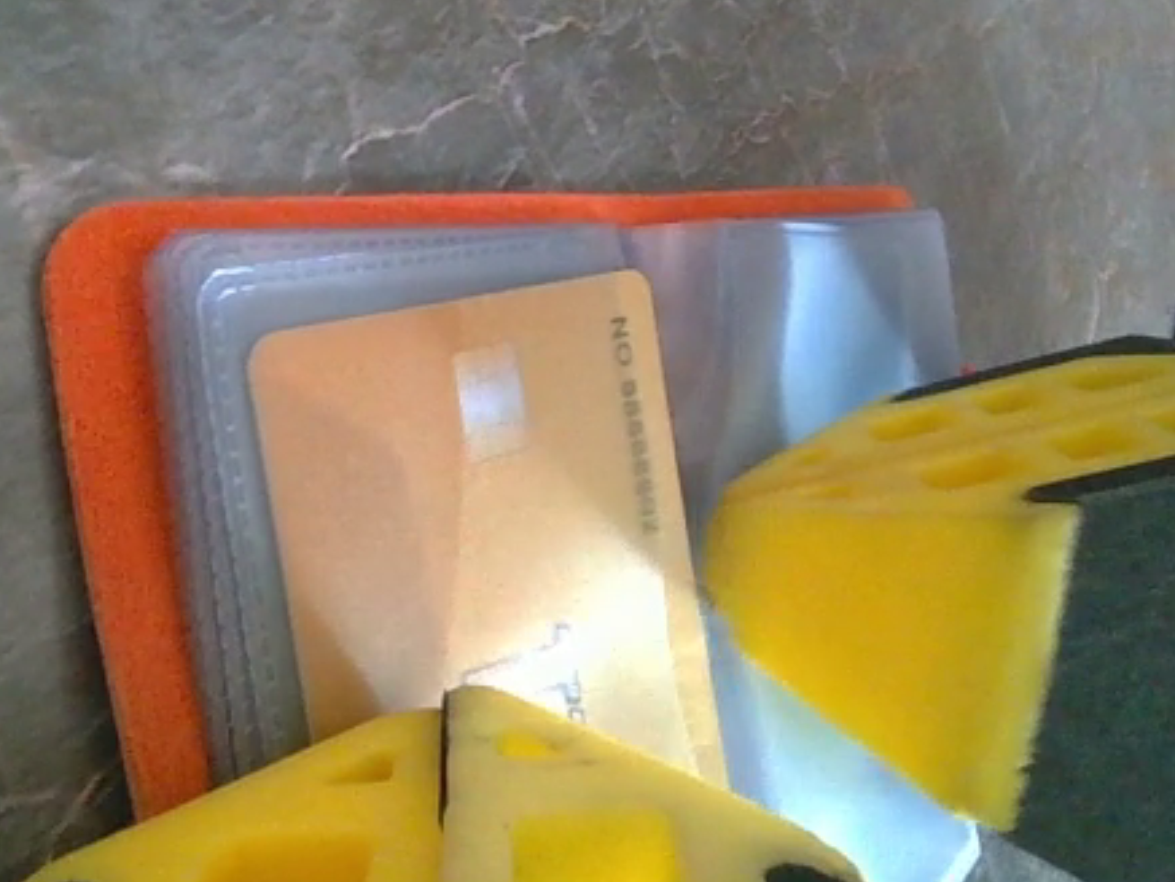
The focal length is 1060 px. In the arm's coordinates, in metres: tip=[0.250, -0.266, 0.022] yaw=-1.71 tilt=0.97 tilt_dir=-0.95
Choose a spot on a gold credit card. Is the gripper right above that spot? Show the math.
Gold credit card: pixel (444, 520)
Spot straight below the gripper: (358, 732)
Gap right in the picture ≈ 0.001 m
Gap up in the picture ≈ 0.020 m
Picture right, in the arm's axes = (cos(yaw), sin(yaw)) = (cos(-1.71), sin(-1.71)) = (-0.139, -0.990)
Picture up, in the arm's axes = (-sin(yaw), cos(yaw)) = (0.990, -0.139)
Move = gap right · picture right + gap up · picture up = 0.001 · (-0.139, -0.990) + 0.020 · (0.990, -0.139) = (0.020, -0.004) m
New position = tip + move = (0.250, -0.266) + (0.020, -0.004) = (0.270, -0.270) m
Distance to move = √(0.020² + (-0.004)²) = 0.02040 m
Lined up (within 0.02 m)? 0.02040 ≥ 0.02, so no
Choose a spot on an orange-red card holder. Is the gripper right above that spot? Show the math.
Orange-red card holder: pixel (98, 490)
Spot straight below the gripper: (358, 732)
Gap right in the picture ≈ -0.029 m
Gap up in the picture ≈ 0.022 m
Picture right, in the arm's axes = (cos(yaw), sin(yaw)) = (cos(-1.71), sin(-1.71)) = (-0.139, -0.990)
Picture up, in the arm's axes = (-sin(yaw), cos(yaw)) = (0.990, -0.139)
Move = gap right · picture right + gap up · picture up = -0.029 · (-0.139, -0.990) + 0.022 · (0.990, -0.139) = (0.026, 0.026) m
New position = tip + move = (0.250, -0.266) + (0.026, 0.026) = (0.276, -0.240) m
Distance to move = √(0.026² + 0.026²) = 0.037 m
Lined up (within 0.02 m)? 0.037 ≥ 0.02, so no
